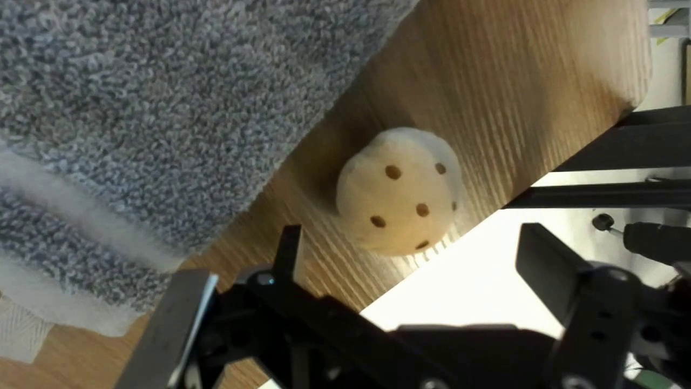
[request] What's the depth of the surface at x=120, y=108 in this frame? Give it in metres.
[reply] ~0.110 m.
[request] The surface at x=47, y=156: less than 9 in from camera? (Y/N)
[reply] Y.
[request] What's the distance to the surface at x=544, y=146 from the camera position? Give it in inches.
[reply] ~8.0 in.
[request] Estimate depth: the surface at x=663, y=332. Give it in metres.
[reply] ~0.112 m.
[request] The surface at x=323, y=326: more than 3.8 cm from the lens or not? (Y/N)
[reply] Y.
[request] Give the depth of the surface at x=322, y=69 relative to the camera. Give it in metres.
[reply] ~0.132 m.
